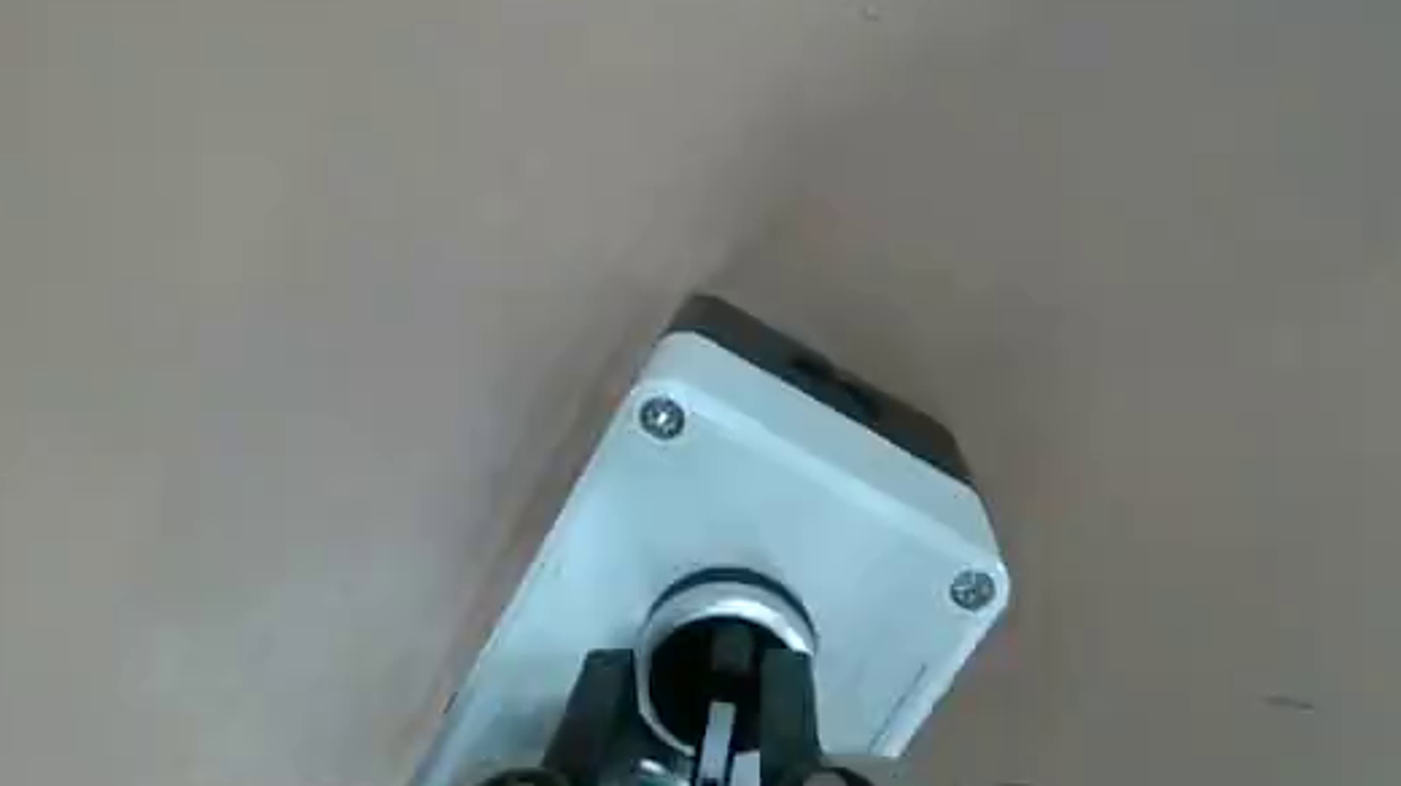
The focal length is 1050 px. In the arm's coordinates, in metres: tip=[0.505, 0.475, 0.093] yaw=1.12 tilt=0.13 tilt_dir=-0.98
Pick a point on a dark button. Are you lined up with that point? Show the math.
Dark button: at (723, 628)
Spot straight below the gripper: (706, 693)
Gap right in the image ≈ 0.003 m
Gap up in the image ≈ 0.008 m
Image right, in the arm's axes = (cos(yaw), sin(yaw)) = (cos(1.12), sin(1.12)) = (0.436, 0.900)
Image up, in the arm's axes = (-sin(yaw), cos(yaw)) = (-0.900, 0.436)
Move = gap right · image right + gap up · image up = 0.003 · (0.436, 0.900) + 0.008 · (-0.900, 0.436) = (-0.006, 0.006) m
New position = tip + move = (0.505, 0.475) + (-0.006, 0.006) = (0.499, 0.481) m
Length of the move = √((-0.006)² + 0.006²) = 0.008 m
Lined up (within 0.02 m)? 0.008 < 0.02, so yes
